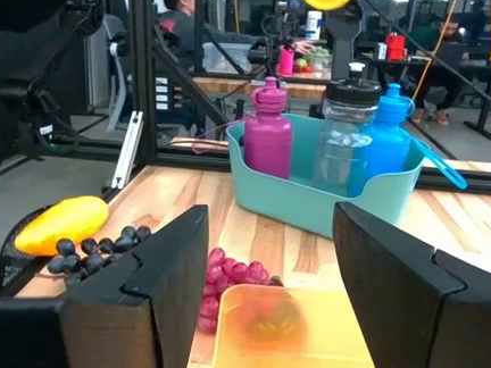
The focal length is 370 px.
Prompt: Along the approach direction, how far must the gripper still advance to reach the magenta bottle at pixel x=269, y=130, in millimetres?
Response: 412 mm

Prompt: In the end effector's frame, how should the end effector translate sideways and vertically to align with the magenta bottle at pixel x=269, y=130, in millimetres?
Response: 26 mm to the right and 89 mm down

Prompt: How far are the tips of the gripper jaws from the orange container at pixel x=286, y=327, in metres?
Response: 0.25 m

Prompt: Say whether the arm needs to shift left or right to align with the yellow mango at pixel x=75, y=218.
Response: left

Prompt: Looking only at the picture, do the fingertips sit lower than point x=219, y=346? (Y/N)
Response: N

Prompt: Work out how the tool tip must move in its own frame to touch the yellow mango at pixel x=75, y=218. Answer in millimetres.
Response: 219 mm to the left, 172 mm down and 305 mm forward

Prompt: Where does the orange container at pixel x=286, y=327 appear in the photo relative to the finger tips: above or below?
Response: below

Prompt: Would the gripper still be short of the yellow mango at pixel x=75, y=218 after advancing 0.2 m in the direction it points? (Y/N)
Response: Y

